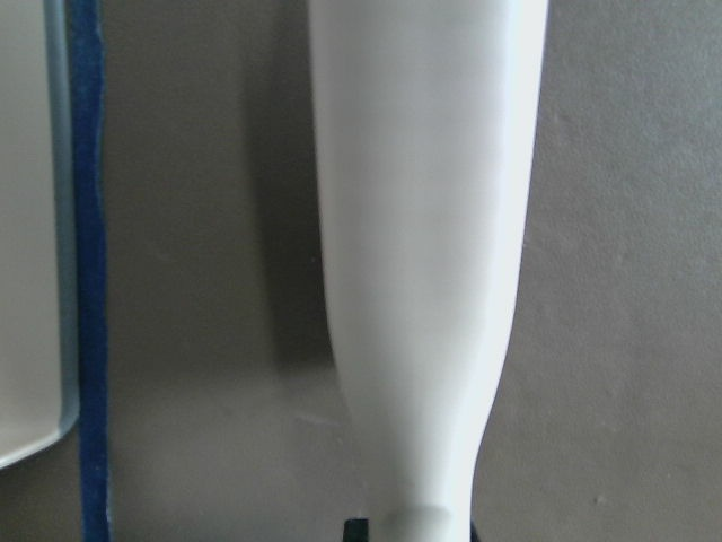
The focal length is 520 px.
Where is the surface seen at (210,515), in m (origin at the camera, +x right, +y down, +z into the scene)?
(-0.052, 0.085, 0.179)

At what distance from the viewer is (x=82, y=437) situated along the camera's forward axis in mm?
175

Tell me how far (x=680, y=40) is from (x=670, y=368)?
99 millimetres

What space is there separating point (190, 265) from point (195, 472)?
7.1 cm

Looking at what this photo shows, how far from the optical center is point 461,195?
0.101 meters

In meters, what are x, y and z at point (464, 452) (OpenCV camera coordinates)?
(0.019, 0.034, 0.098)

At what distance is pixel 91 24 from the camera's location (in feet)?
0.496

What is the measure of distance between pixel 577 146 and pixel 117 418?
17.0cm

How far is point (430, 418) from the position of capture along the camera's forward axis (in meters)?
0.096

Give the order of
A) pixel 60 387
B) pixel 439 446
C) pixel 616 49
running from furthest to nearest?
pixel 60 387 → pixel 616 49 → pixel 439 446

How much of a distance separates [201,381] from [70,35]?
0.111 meters

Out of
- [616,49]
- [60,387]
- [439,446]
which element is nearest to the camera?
[439,446]

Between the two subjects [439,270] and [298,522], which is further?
[298,522]

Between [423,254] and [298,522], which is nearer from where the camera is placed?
[423,254]

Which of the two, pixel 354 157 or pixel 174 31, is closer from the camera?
pixel 354 157

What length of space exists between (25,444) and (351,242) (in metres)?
0.143

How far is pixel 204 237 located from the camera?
6.38 inches

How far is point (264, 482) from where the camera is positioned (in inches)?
6.96

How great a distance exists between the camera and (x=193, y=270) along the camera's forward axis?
0.538ft

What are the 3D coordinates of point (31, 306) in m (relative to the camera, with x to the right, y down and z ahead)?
(-0.105, 0.012, 0.165)

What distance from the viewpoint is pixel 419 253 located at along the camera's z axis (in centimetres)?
9.9

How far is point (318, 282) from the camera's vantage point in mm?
164
